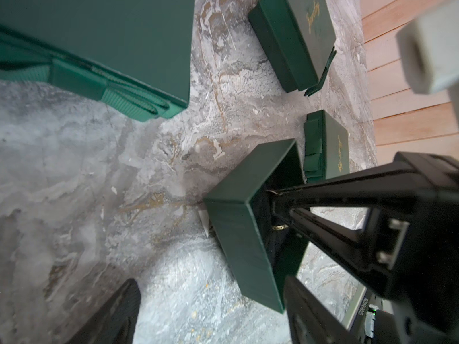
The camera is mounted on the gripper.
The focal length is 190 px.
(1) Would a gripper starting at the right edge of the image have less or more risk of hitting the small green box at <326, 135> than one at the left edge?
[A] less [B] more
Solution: [B] more
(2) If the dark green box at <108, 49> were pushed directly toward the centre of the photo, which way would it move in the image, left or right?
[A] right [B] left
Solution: [A] right
